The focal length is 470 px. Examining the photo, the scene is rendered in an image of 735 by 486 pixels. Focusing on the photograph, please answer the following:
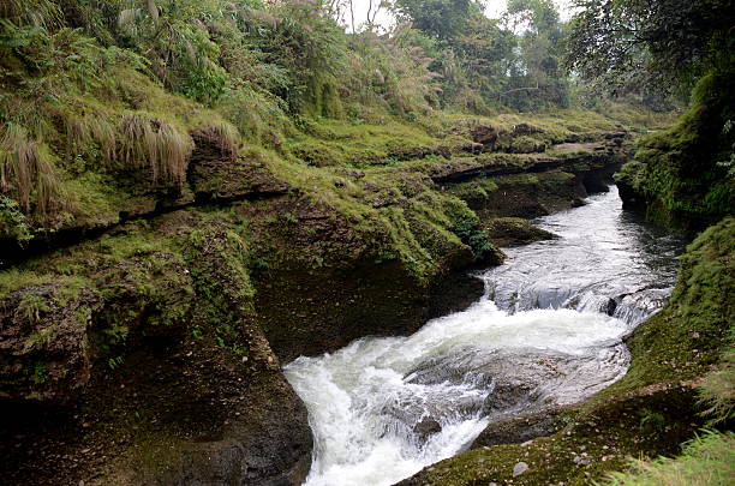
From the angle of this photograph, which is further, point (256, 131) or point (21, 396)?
point (256, 131)

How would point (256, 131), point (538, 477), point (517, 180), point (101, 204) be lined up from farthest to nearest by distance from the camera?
point (517, 180) → point (256, 131) → point (101, 204) → point (538, 477)

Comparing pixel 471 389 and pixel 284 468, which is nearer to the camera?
pixel 284 468

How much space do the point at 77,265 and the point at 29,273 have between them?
538mm

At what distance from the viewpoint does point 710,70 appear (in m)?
10.6

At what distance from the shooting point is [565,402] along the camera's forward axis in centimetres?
644

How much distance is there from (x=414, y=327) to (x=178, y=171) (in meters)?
5.40

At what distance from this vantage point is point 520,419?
5992mm

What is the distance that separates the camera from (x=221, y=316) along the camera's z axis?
7.03 metres

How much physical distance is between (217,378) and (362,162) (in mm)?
8670

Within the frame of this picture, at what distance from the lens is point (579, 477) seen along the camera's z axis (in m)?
4.45

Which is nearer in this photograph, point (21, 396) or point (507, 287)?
point (21, 396)

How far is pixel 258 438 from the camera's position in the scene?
6.26m

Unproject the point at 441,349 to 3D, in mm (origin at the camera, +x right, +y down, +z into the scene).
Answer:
(1374, 1989, 8750)

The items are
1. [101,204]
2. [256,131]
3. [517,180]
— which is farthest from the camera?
[517,180]

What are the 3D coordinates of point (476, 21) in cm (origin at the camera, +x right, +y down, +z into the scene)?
(820, -1676, 3547)

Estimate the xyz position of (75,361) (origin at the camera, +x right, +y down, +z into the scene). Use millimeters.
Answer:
(-3229, 1313, 5191)

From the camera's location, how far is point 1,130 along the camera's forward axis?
18.7 ft

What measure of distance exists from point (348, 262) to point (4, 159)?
5.48 metres

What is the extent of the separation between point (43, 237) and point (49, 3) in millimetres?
3886

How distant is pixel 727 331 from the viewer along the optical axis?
5781 mm

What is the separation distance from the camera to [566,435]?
16.6ft

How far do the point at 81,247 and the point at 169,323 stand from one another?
1530 millimetres
